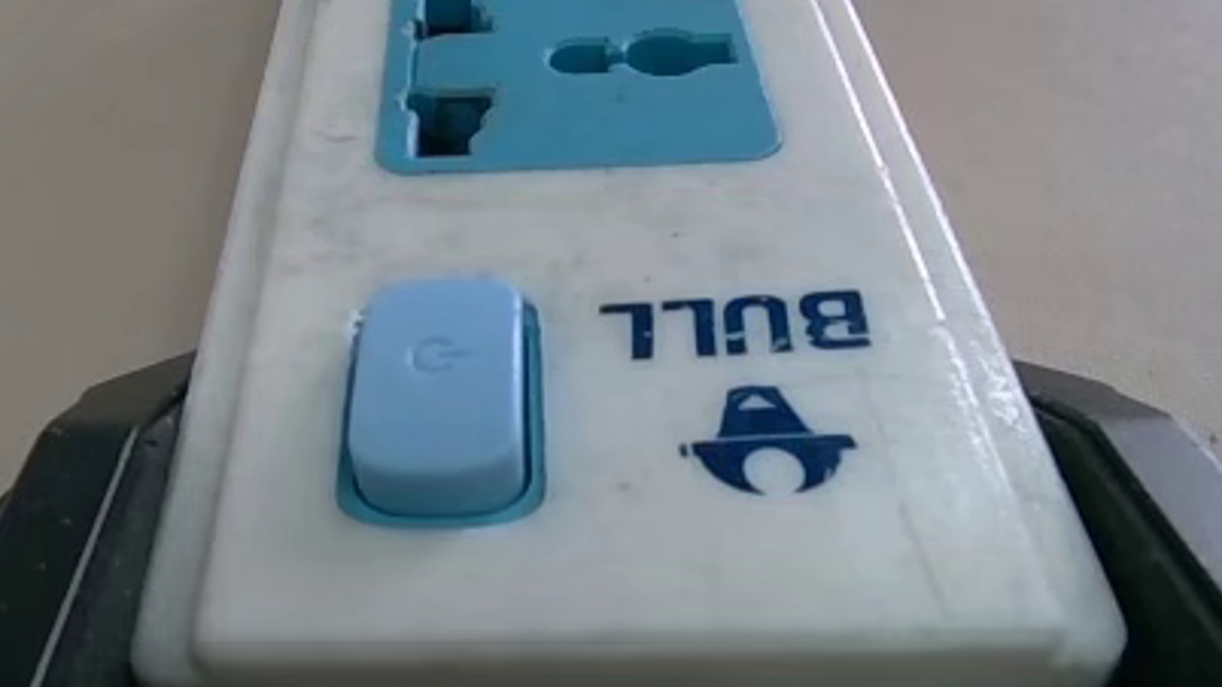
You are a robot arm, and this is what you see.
Does the switch come in narrower than 0.9 inches? Answer yes or no.
Yes
which way does the white charger need to move to get to the switch? left or right?
left
